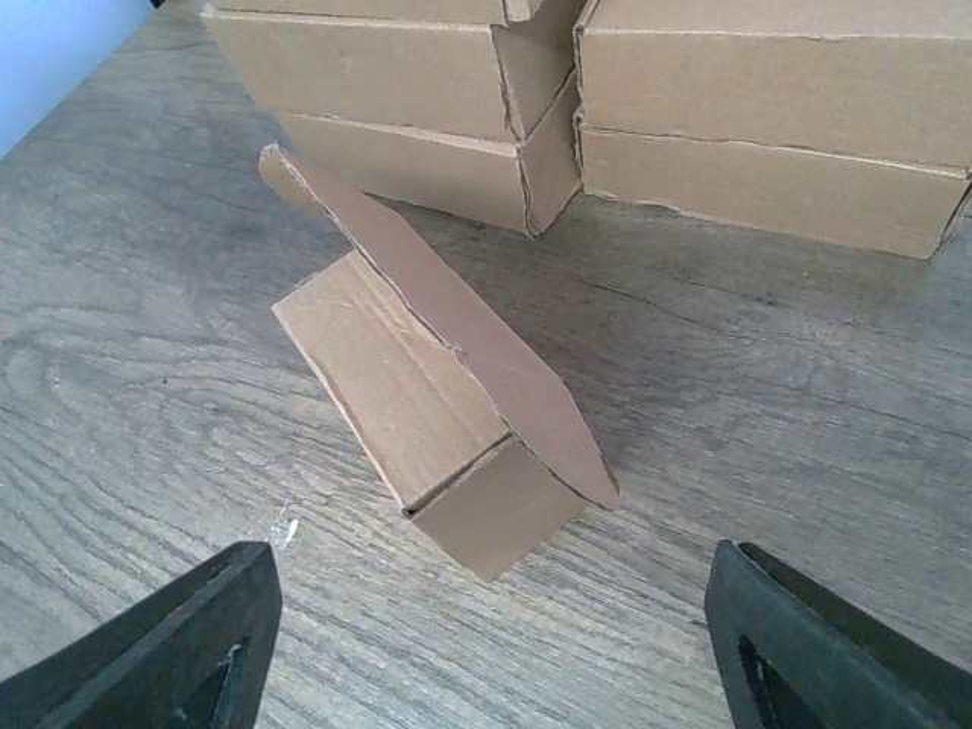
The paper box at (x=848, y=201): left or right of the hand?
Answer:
It's right for the paper box at (x=848, y=201).
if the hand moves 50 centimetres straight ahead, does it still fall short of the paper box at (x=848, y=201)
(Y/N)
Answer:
N.
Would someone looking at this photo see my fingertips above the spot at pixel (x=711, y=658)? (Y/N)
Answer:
Y.
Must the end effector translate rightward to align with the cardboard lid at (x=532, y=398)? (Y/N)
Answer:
Y.
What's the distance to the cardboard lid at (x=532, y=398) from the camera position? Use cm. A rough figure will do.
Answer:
15 centimetres or so.
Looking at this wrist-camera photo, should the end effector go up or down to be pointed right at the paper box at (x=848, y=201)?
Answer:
It's up.
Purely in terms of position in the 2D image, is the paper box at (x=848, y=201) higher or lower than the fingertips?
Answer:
The paper box at (x=848, y=201) is higher in the 2D image.
